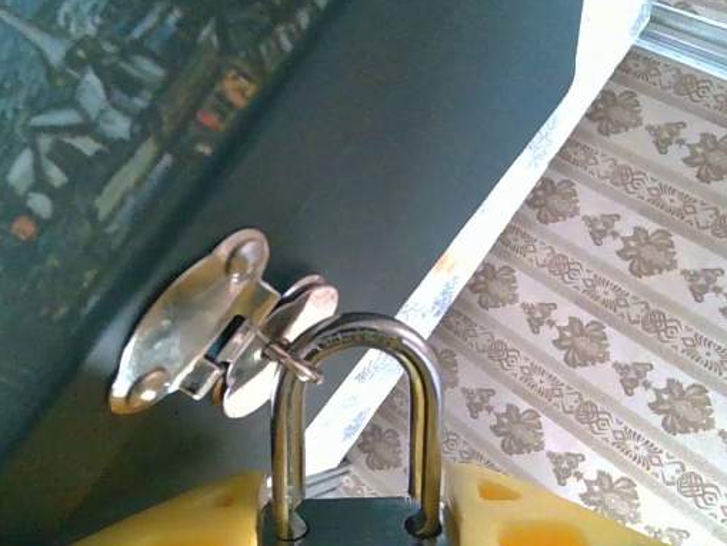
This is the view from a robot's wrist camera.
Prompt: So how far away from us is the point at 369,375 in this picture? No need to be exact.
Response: 64cm.

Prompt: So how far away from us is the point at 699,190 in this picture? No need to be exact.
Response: 71cm.

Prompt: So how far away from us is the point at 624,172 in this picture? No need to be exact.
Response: 75cm.

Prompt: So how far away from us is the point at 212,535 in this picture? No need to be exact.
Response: 7cm.

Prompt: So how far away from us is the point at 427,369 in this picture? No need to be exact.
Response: 8cm.

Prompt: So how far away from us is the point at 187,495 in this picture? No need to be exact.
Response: 8cm.

